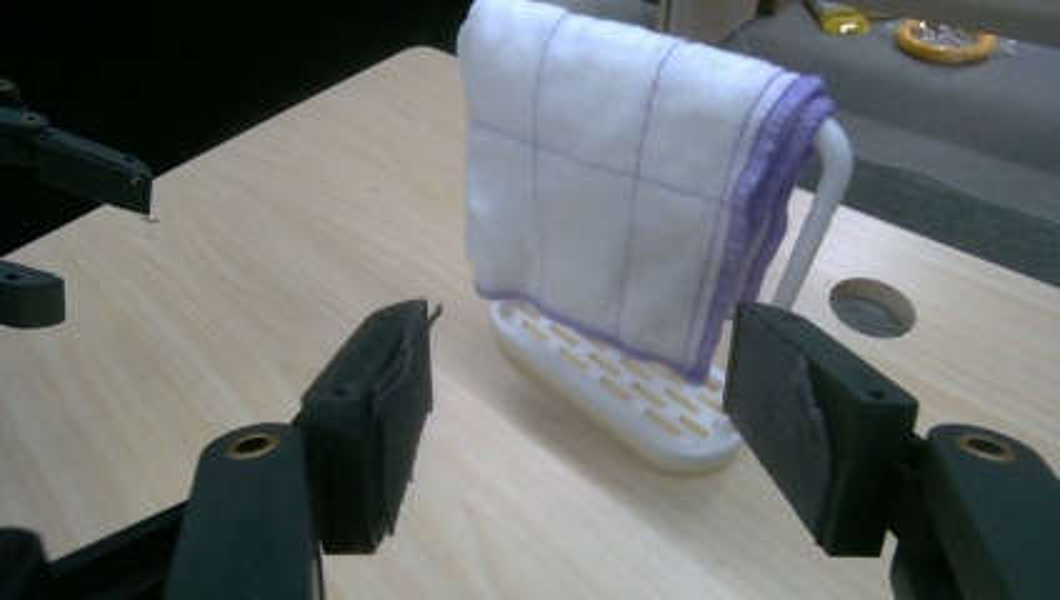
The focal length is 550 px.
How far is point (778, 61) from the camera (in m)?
1.79
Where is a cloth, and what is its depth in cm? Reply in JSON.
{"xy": [641, 131], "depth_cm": 18.2}
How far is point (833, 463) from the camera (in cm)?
7.0
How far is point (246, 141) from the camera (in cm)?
53.1
